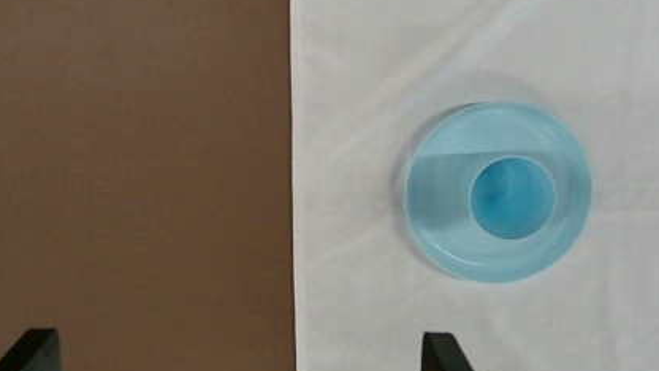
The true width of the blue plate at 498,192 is 19 centimeters.
